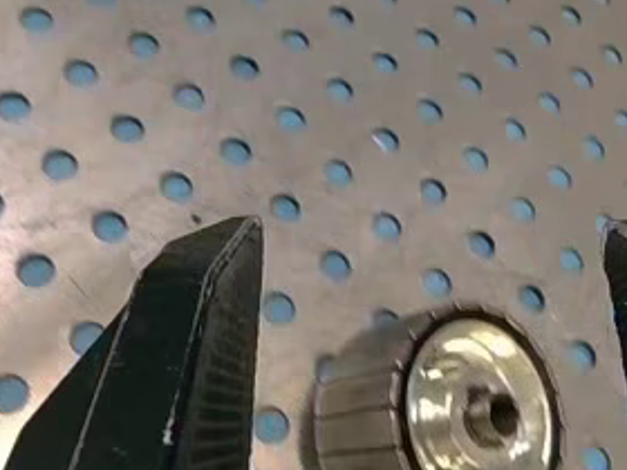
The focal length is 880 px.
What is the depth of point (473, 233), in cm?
18.5
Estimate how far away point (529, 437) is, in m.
0.14
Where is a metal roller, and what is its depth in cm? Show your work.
Pixel: (437, 412)
Edges: (317, 434), (556, 411)
Size in pixels = √((556 - 317)² + (434 - 411)²) = 240 px
Actual size ≈ 3.9 cm
Distance = focal length · actual size / size in pixels = 880 · 3.9 / 240 = 14.3 cm
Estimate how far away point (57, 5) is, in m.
0.18
